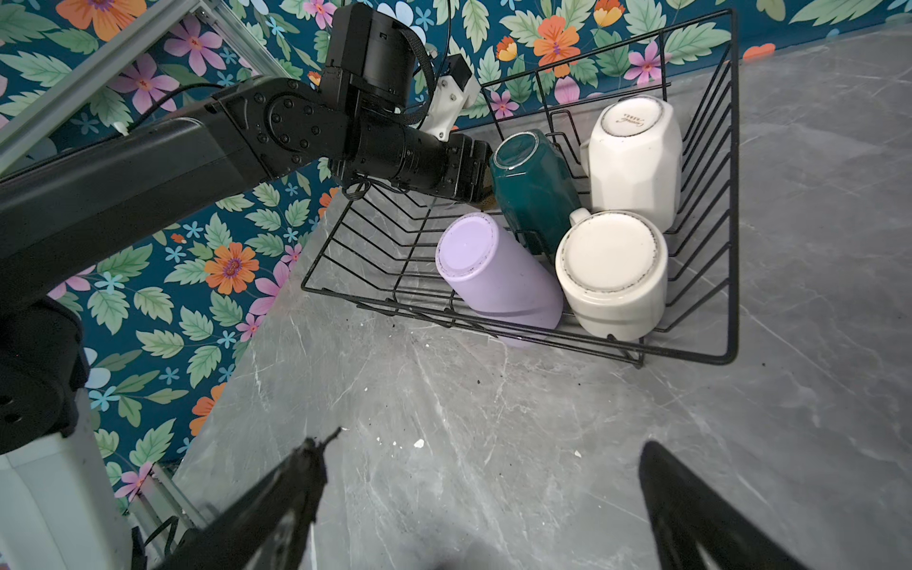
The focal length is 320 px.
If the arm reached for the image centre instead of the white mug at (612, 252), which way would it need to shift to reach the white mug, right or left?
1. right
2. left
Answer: 1
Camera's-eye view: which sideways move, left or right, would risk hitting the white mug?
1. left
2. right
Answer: 2
